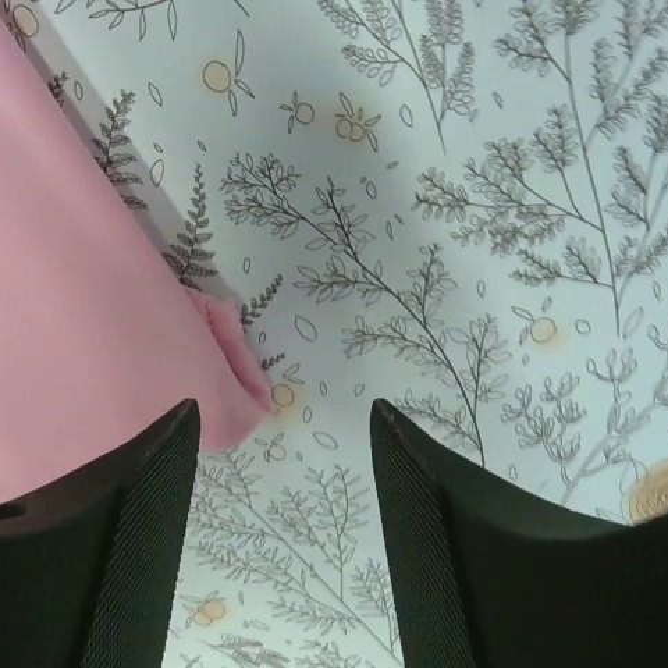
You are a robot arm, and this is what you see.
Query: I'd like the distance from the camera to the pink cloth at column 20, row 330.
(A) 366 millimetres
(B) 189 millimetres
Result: B
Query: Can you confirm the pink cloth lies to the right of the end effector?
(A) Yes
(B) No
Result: B
